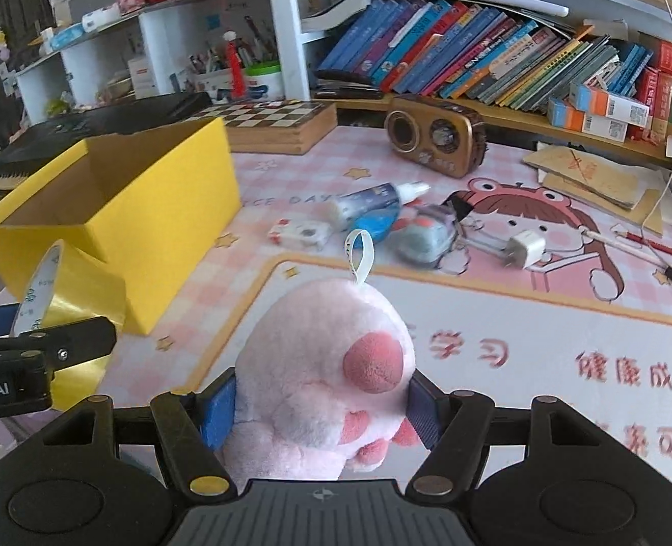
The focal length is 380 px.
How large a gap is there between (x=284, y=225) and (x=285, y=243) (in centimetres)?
2.1

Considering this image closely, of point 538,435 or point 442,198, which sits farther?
point 442,198

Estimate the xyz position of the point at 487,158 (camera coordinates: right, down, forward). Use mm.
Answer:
(224, -169, 515)

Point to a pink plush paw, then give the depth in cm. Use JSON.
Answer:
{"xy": [324, 369], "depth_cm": 10.9}

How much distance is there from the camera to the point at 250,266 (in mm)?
359

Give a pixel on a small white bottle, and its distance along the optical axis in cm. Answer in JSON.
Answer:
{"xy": [370, 198], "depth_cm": 38.1}

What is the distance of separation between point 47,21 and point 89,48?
536 millimetres

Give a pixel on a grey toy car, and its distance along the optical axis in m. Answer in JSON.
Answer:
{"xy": [429, 240], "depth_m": 0.319}

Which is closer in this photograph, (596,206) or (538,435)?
(538,435)

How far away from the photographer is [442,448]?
67 mm

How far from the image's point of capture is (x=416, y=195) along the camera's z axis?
1.344ft

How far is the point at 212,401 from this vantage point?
3.88 inches

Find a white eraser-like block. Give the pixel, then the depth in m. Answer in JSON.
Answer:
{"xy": [299, 234], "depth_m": 0.369}

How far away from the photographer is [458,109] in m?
0.421

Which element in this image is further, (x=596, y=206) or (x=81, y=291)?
(x=596, y=206)

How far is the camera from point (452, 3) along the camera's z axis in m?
0.518

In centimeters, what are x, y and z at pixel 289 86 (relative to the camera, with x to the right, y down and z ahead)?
(-8.1, -33.8, 63.2)

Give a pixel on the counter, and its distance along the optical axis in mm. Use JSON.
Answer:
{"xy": [512, 313], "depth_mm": 290}

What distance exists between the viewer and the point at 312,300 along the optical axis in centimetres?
12.2

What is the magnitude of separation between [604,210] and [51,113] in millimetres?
1595

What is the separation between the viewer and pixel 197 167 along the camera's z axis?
34.5cm

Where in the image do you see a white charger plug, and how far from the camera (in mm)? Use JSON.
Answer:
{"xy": [527, 250], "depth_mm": 313}
